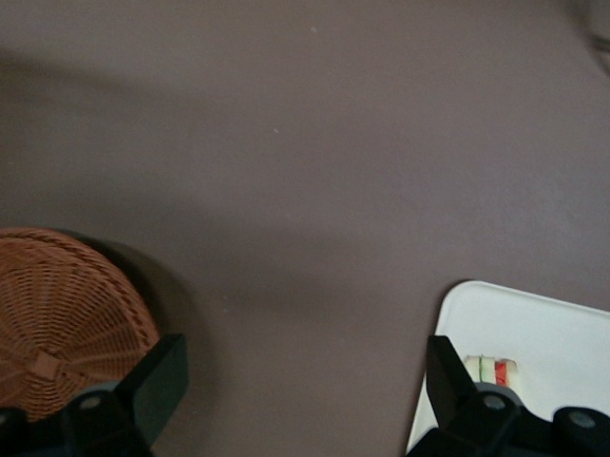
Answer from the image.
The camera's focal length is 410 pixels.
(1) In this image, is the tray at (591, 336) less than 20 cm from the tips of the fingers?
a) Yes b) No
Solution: b
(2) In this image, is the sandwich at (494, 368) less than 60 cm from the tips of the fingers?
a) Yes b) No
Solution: a
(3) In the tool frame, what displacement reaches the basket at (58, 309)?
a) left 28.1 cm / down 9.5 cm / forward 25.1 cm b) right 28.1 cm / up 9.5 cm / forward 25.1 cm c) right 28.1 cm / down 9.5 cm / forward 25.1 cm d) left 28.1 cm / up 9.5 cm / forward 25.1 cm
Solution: a
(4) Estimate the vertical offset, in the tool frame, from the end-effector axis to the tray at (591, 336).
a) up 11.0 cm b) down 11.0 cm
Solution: b
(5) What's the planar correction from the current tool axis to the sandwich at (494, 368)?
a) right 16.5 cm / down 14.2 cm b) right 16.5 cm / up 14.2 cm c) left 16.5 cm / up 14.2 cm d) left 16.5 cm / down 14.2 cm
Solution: a
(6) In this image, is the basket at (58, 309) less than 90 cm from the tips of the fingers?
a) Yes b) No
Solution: a
